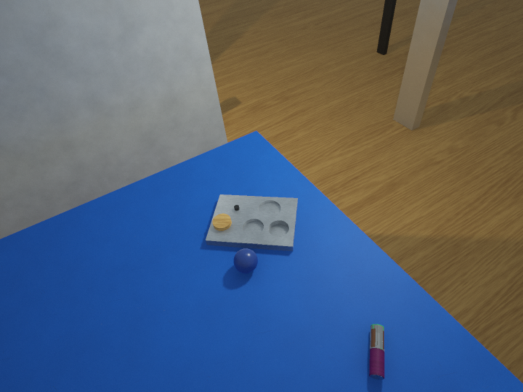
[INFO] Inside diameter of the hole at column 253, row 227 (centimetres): 3.8 cm
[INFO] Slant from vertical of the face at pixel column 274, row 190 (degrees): 90 deg
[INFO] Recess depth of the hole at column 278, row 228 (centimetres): 1.1 cm
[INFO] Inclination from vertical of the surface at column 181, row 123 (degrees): 0 deg
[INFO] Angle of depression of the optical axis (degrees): 46 deg
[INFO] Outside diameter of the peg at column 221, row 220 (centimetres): 3.4 cm
